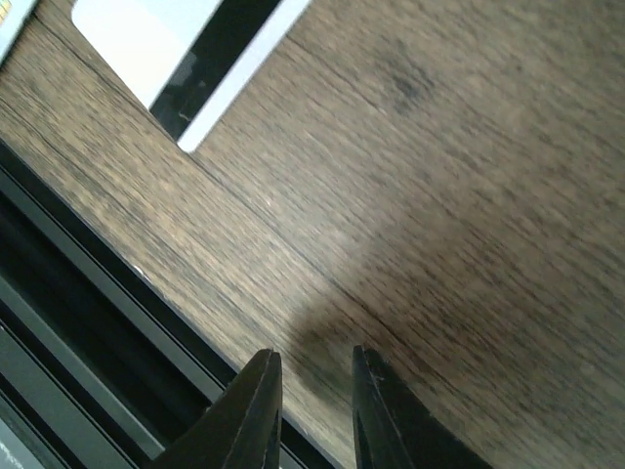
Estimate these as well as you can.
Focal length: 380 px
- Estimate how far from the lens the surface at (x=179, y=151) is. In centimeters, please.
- 10.3 cm.
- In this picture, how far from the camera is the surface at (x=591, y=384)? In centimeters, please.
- 8.0 cm.
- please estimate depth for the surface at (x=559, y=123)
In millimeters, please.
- 73 mm.
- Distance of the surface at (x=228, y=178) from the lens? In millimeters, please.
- 99 mm.
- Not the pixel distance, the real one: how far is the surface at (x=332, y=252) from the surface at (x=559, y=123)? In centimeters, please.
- 5.4 cm.
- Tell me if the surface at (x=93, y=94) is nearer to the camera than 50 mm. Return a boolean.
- False
